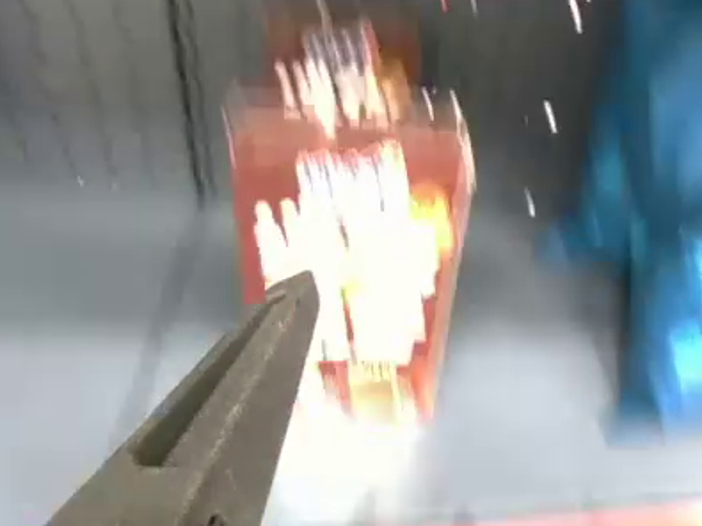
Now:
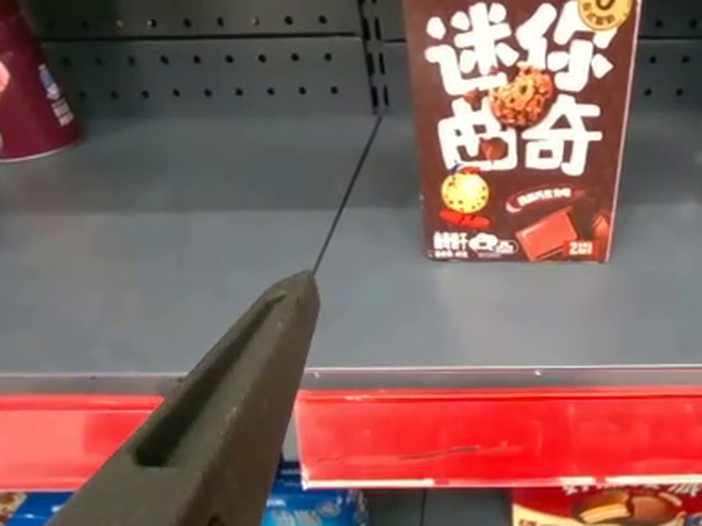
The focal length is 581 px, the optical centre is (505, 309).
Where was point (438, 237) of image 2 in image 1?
hidden
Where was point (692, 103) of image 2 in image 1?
[514, 211]
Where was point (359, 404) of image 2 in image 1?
out of view
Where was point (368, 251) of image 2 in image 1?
hidden
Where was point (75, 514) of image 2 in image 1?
on the gripper
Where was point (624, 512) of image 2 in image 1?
out of view
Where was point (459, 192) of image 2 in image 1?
hidden
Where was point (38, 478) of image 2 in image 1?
out of view
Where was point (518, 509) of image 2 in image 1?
out of view
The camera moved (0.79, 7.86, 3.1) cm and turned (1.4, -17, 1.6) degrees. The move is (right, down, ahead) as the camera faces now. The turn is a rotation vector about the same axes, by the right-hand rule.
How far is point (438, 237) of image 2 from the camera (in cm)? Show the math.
In image 1: hidden, so can't triangulate
Depth ≈ 27.2 cm
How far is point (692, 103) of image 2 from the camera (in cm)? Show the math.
In image 1: (514, 211)
Lens distortion: small
With the camera's turn undone = (514, 211) rotated by (-1.4, 17, -1.6) degrees = (689, 218)
Parallax in y = 218 - 103 = 115 px
Pixels from centre = 218 - 309 = -91 px
Depth = (focal length * move down - pixels from centre * move ahead) / parallax = (581 * 7.86 - (-91) * 3.1) / 115 = (4566.66 - (-282.1)) / 115 = 4848.76 / 115 = 42.2 cm
